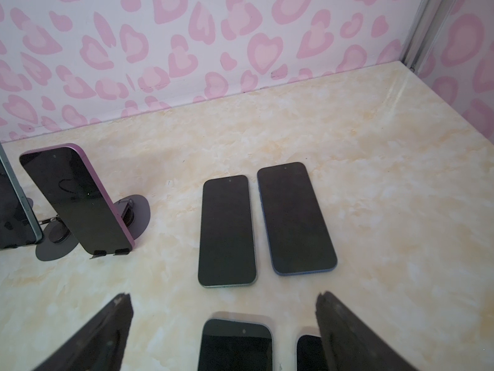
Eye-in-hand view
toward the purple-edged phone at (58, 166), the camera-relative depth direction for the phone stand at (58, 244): closer
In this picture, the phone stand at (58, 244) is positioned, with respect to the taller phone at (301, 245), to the left.
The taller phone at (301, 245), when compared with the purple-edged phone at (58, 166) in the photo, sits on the right.
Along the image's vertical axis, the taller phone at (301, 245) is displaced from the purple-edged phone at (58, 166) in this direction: down.
